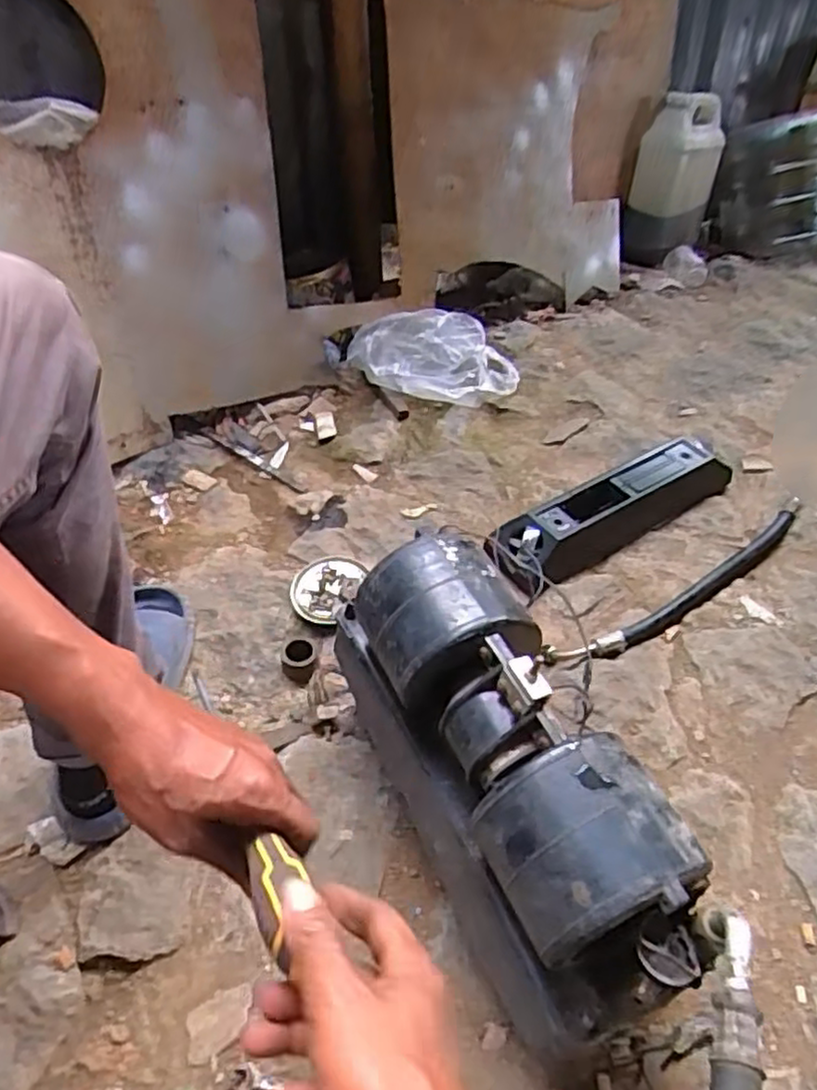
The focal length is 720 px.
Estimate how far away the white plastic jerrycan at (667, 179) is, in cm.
154.0
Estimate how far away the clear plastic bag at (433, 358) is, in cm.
120.2
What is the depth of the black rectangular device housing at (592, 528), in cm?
99.6
